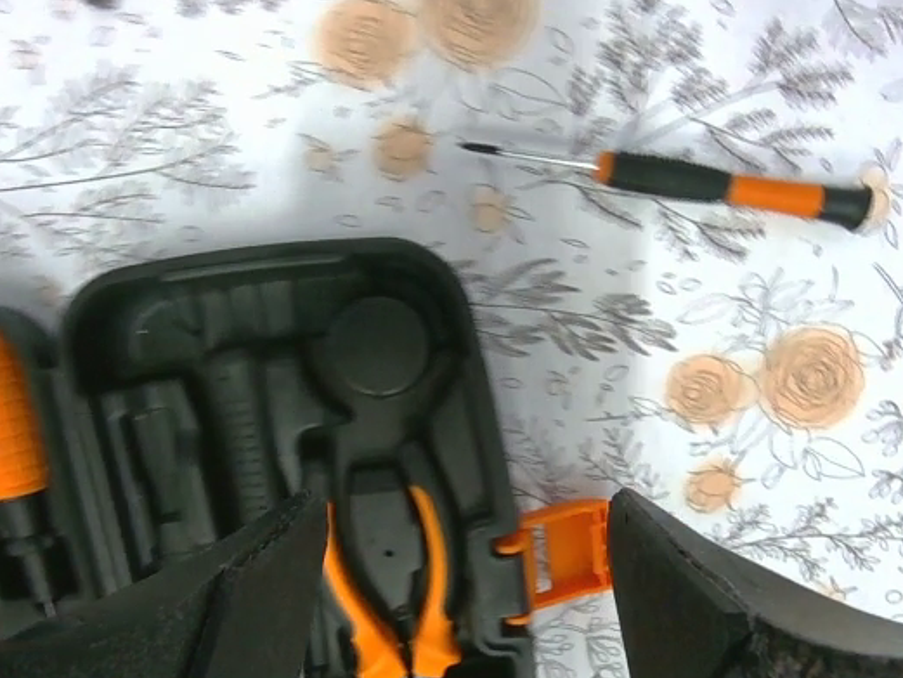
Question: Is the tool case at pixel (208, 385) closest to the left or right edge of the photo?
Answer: Left

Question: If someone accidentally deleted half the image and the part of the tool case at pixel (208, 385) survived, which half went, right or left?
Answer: Right

